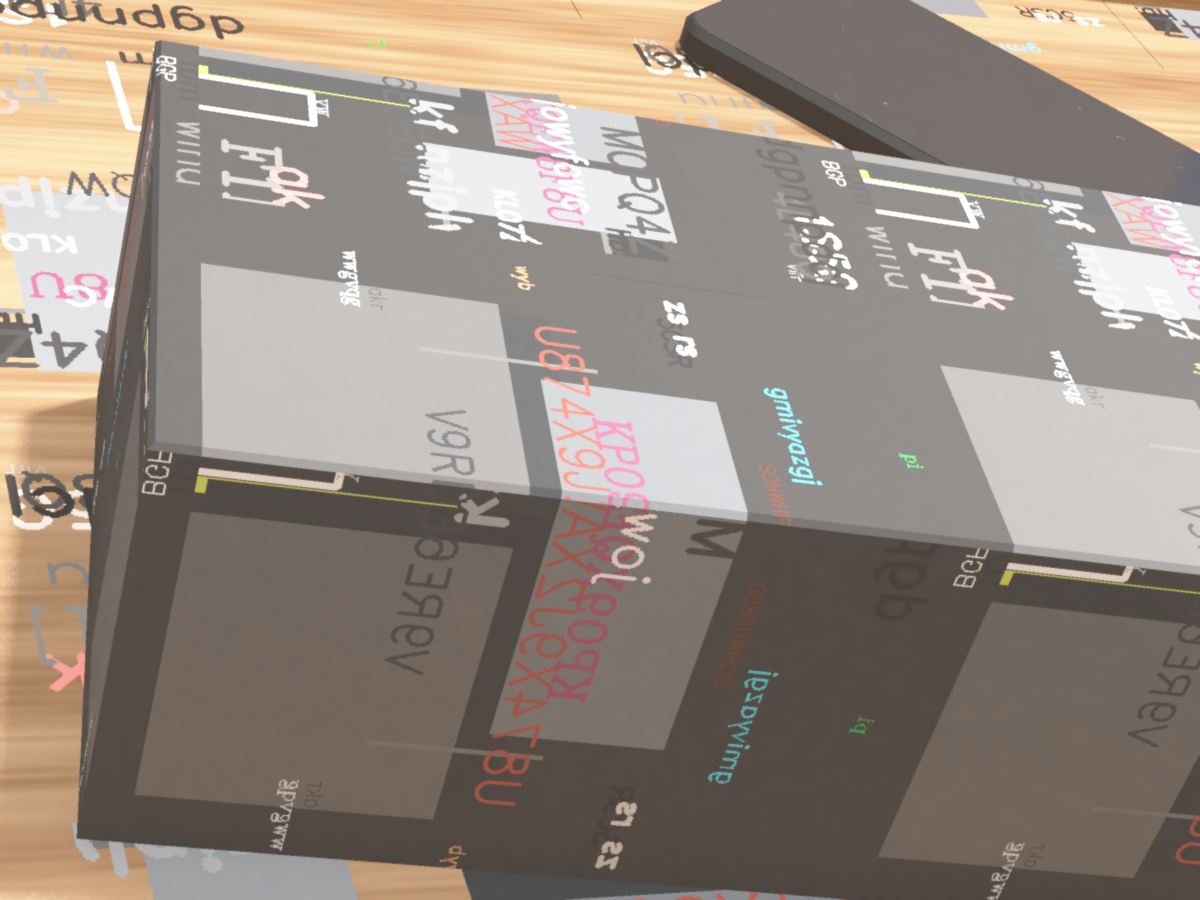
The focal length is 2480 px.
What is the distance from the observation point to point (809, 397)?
33.8 cm

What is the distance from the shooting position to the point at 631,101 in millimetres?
544

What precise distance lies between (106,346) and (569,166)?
84 millimetres

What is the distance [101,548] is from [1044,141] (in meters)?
0.282

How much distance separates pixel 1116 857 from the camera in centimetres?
36.0

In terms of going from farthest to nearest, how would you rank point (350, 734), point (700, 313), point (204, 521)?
point (700, 313), point (350, 734), point (204, 521)

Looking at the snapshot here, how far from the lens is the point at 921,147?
21.36 inches

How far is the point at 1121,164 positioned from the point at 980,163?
39 millimetres

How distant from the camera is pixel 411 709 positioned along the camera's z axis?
32.4 centimetres

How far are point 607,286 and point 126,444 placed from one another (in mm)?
70

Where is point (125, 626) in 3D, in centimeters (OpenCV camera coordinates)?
(-5.9, 2.2, 30.9)

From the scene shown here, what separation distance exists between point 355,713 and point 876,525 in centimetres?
7.2

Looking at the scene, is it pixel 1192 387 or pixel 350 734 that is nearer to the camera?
pixel 350 734

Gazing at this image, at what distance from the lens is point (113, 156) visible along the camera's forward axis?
0.472 m

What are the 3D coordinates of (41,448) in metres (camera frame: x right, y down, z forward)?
(-0.089, 0.000, 0.396)

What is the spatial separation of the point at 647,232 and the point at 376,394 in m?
0.066

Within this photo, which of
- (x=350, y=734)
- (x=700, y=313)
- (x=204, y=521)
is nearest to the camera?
(x=204, y=521)

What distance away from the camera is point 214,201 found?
1.114 ft

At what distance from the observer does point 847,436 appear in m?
0.332

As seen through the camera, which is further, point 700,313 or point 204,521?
point 700,313

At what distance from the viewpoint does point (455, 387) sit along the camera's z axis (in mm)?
318

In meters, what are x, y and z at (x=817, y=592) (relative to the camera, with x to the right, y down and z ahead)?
(0.028, 0.018, 0.321)

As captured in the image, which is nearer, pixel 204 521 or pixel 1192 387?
pixel 204 521
